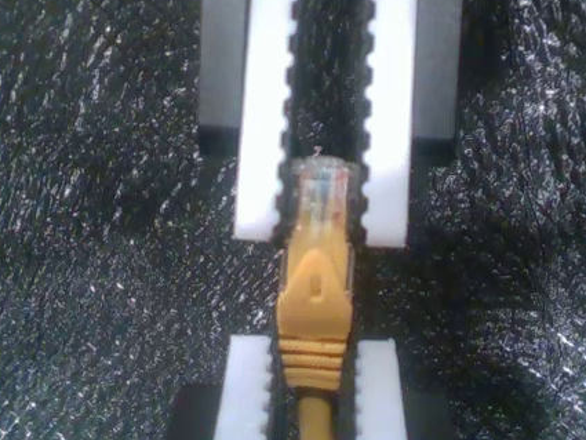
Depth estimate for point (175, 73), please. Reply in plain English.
The estimated depth of point (175, 73) from the camera is 16.0 in.
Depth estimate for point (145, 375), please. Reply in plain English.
The estimated depth of point (145, 375) from the camera is 15.0 in.
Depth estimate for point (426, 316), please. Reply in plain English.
The estimated depth of point (426, 316) from the camera is 14.2 in.
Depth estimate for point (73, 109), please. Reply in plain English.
The estimated depth of point (73, 109) from the camera is 16.2 in.
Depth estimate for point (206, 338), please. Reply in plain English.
The estimated depth of point (206, 338) from the camera is 14.9 in.
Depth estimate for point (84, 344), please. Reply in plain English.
The estimated depth of point (84, 344) from the camera is 15.3 in.
